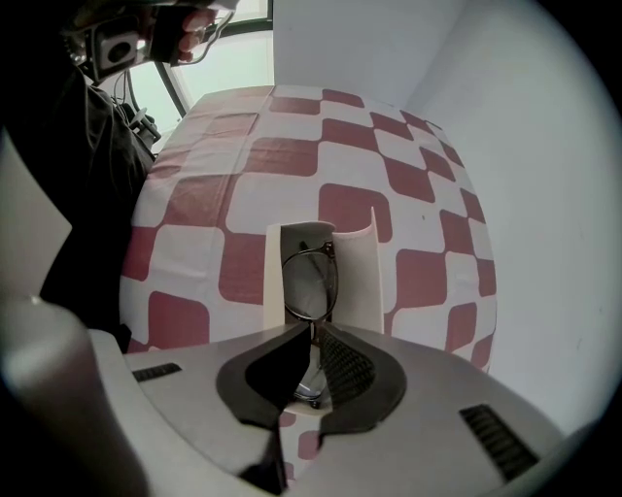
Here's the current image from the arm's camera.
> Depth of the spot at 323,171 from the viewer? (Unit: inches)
6.3
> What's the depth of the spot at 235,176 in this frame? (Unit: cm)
14.6
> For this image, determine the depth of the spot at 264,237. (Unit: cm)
13.5
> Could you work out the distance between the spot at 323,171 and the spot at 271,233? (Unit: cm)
9.9
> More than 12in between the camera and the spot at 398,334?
No
